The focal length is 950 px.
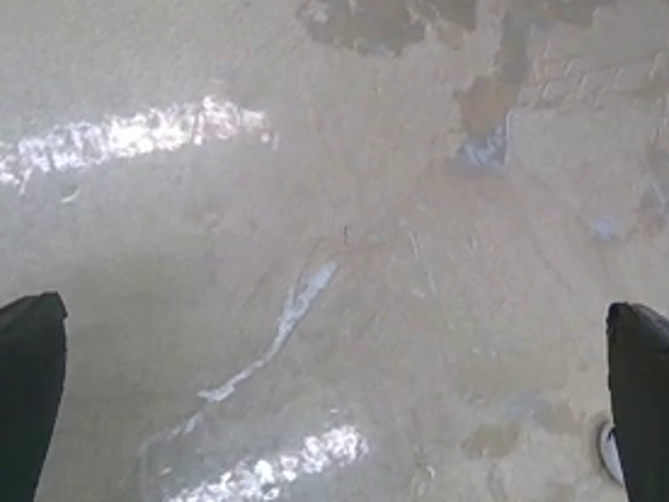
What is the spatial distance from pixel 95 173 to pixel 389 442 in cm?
9.4

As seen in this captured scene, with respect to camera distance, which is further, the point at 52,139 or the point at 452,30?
the point at 452,30

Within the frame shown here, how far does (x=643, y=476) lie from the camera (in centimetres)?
12.7

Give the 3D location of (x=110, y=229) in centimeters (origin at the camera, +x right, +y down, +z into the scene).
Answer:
(-4.8, -0.5, 20.6)

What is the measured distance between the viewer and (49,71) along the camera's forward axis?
203mm

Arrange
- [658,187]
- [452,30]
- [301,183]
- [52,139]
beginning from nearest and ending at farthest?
[52,139], [301,183], [452,30], [658,187]

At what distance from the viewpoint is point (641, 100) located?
29.4 cm

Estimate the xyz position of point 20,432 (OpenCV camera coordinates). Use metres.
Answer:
(-0.043, 0.025, 0.134)

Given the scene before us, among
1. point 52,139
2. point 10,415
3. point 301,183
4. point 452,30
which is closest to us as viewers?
point 10,415

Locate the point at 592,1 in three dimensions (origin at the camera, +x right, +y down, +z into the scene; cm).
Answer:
(8.1, -7.9, 28.9)

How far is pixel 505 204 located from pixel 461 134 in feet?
0.076

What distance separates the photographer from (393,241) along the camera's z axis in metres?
0.241

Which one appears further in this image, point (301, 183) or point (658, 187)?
point (658, 187)

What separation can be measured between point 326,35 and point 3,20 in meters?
0.078

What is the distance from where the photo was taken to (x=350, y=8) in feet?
0.797

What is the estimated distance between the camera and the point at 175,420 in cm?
20.8

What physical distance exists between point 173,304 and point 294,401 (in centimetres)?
3.7

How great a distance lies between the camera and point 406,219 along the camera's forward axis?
0.799ft

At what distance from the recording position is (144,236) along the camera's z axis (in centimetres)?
20.9

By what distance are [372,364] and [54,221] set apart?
0.271ft

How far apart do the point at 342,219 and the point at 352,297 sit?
0.063 feet

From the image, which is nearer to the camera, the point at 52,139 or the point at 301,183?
the point at 52,139

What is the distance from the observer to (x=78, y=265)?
0.662ft
